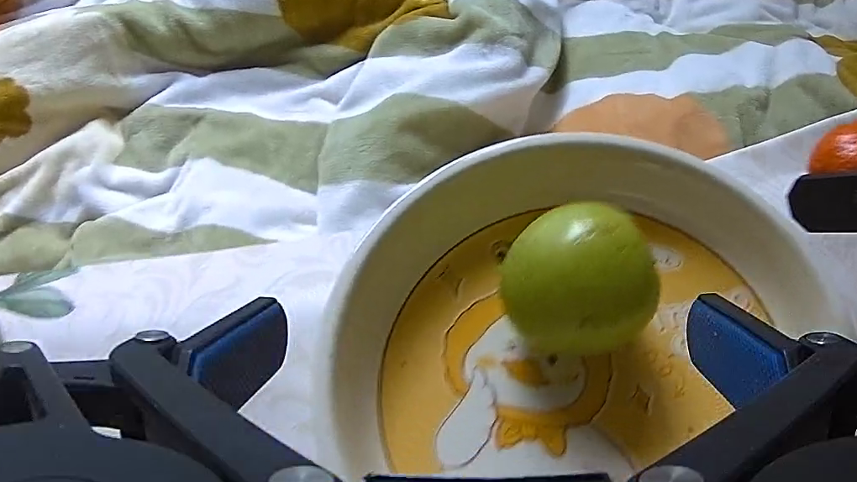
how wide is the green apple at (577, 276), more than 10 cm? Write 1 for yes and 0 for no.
0
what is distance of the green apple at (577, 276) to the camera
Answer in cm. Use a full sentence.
The camera sees the green apple at (577, 276) at a depth of 19.6 cm.
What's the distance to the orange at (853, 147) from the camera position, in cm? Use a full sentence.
The orange at (853, 147) sits 17.3 cm from the camera.
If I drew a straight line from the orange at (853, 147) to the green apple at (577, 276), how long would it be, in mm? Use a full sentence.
distance from the orange at (853, 147) to the green apple at (577, 276) is roughly 98 mm
